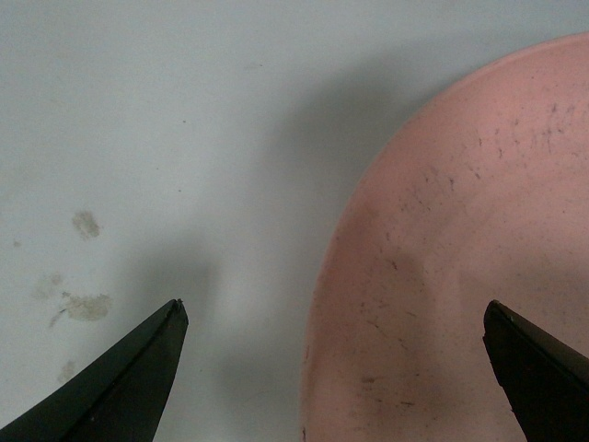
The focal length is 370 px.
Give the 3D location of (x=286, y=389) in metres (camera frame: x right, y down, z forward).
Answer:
(-0.002, 0.049, 0.111)

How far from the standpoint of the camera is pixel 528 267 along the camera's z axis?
0.117 metres

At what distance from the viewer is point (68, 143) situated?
139 mm

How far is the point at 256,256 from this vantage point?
0.406 ft

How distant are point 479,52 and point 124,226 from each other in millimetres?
150

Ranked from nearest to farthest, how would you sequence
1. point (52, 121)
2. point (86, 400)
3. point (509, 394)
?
point (86, 400) → point (509, 394) → point (52, 121)

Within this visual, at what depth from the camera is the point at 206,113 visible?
0.141 meters

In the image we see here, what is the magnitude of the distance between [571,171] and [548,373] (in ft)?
0.272

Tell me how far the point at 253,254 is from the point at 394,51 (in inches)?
3.87

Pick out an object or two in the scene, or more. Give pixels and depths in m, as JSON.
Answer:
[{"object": "pink plate", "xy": [460, 259], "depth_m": 0.118}]

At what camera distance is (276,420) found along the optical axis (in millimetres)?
108

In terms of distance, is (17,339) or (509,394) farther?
(17,339)

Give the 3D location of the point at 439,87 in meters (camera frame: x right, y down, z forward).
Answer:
(0.056, -0.053, 0.140)

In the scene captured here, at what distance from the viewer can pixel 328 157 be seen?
133 mm

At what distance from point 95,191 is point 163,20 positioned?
3.16 inches

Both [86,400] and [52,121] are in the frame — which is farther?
[52,121]

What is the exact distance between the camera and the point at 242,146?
0.446ft

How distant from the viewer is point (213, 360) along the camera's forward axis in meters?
0.114
